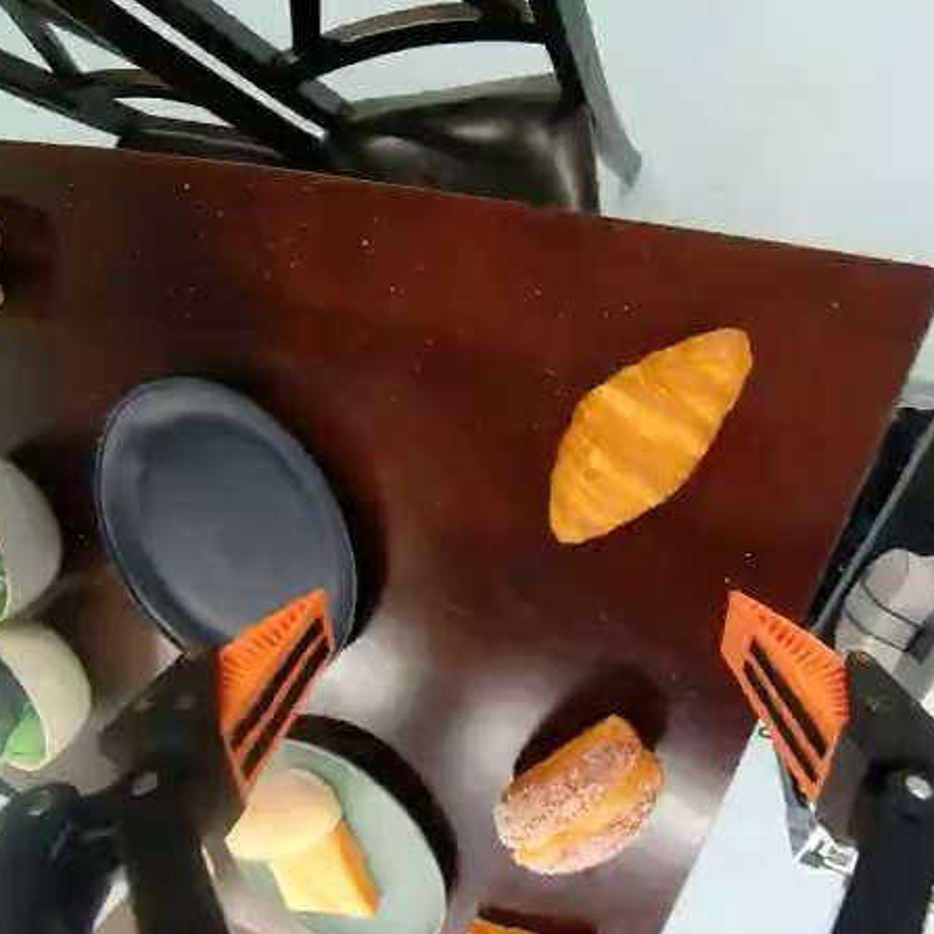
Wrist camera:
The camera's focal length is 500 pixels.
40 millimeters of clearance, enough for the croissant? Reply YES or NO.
NO
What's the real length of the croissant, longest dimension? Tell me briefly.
Looks like 121 millimeters.
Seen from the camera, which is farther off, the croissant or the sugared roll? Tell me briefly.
The sugared roll is farther.
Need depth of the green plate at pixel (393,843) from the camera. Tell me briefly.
Looks like 442 millimeters.
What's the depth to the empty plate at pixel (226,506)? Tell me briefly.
Around 390 millimeters.
